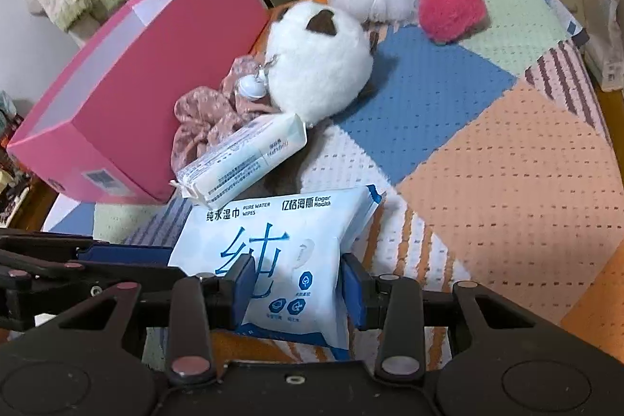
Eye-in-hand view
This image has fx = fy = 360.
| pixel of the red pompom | <451, 11> |
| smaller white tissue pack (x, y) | <243, 157> |
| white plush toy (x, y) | <319, 66> |
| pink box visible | yes |
